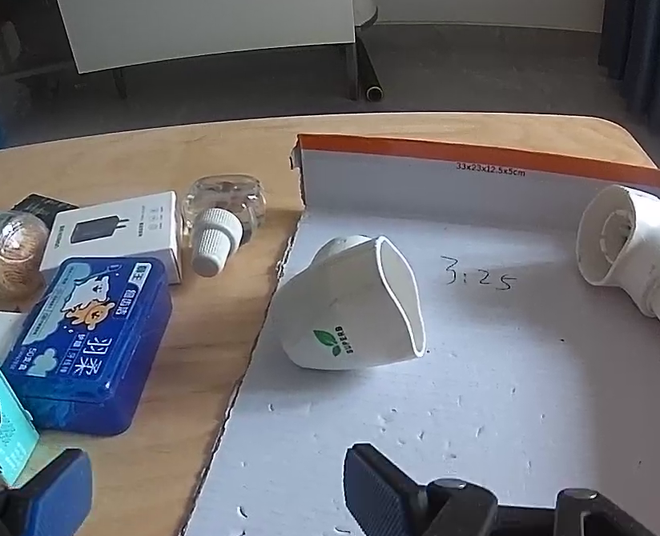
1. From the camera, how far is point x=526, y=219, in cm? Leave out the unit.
32.6
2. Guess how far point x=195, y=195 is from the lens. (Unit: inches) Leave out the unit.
13.1
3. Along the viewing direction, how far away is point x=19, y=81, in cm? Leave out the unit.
139.1
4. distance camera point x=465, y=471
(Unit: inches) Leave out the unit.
8.5
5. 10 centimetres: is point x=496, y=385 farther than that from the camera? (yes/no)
yes
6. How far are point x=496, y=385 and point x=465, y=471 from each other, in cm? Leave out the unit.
4.6
